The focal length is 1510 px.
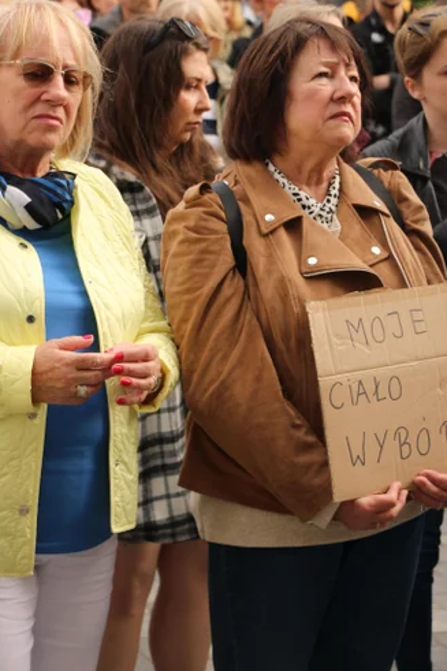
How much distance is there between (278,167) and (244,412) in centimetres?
63

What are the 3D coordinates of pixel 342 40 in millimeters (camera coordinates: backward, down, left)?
(-3444, -676, -272)

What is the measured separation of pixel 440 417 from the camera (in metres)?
3.25

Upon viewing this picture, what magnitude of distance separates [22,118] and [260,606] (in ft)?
3.93

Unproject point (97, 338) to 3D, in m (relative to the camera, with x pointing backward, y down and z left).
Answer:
(-3.31, 0.01, 0.28)

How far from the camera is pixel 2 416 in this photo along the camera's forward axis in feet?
10.4

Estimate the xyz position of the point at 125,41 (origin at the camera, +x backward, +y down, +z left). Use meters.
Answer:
(-4.26, -0.83, 0.28)

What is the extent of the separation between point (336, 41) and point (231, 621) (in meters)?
1.33

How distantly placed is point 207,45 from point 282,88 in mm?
972

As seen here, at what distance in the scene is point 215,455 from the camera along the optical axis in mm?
3366

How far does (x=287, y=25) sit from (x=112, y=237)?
634 mm

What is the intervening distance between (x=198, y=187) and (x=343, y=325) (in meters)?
0.51

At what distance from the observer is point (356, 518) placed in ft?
10.4

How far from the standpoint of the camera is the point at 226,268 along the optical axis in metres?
3.27

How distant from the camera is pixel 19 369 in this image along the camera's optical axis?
10.2 feet

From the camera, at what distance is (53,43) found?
337 centimetres

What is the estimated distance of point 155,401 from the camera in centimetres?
340

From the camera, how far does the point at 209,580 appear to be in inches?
138
